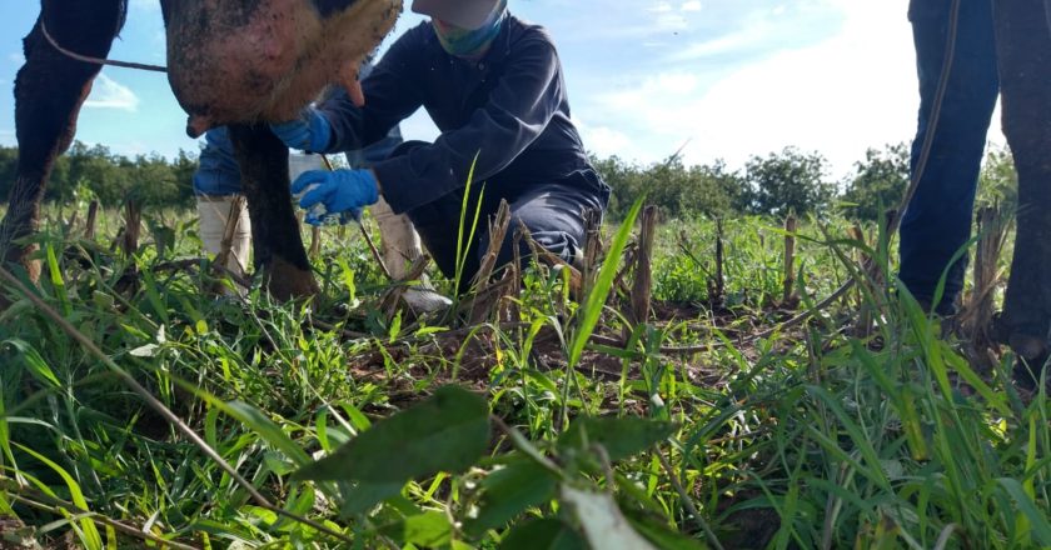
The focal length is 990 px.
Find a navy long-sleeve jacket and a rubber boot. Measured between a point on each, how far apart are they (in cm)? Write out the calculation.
Navy long-sleeve jacket: at (467, 115), depth ≈ 237.5 cm
Rubber boot: at (403, 258), depth ≈ 229.1 cm
Difference in the image plane ≈ 37.1 cm
Depth difference = 237.5 - 229.1 = 8.4 cm
Total distance = √(difference in the image plane² + depth difference²) = √(37.1² + 8.4²) = 38.0 cm
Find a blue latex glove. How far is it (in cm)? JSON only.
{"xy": [334, 194], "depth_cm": 189.0}
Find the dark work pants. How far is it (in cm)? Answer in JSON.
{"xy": [527, 209], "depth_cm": 211.3}
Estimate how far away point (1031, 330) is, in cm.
140.9
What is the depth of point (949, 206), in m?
1.874
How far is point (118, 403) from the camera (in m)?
1.240
